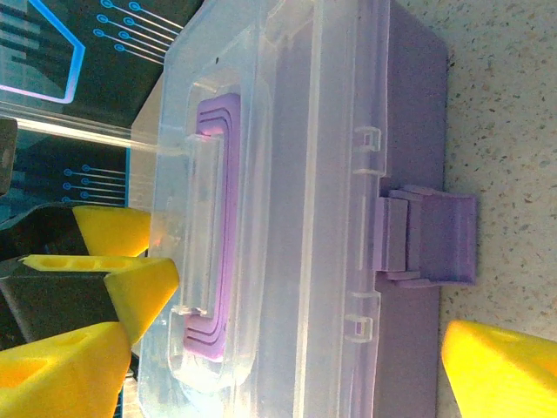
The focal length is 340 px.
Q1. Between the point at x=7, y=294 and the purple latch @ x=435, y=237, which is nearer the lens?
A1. The point at x=7, y=294.

